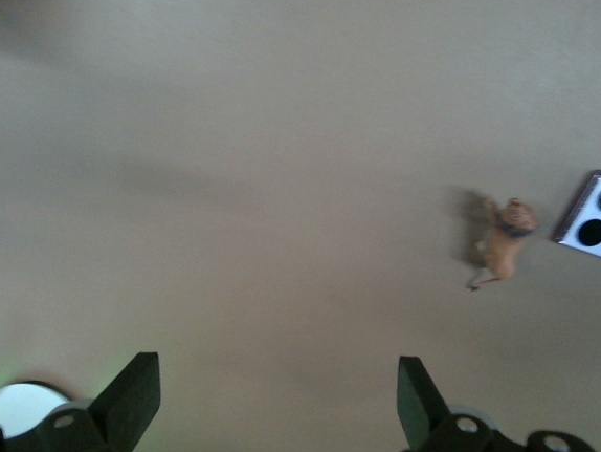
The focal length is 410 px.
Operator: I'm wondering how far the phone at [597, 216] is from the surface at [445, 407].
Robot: About 40.0 cm
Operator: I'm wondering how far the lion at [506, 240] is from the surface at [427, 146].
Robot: About 12.3 cm
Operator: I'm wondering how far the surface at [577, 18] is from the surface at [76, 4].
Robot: About 48.9 cm
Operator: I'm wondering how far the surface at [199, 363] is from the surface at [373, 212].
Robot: About 31.7 cm
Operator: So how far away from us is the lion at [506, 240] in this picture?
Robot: About 39.5 cm
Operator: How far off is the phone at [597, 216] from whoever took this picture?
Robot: About 41.0 cm
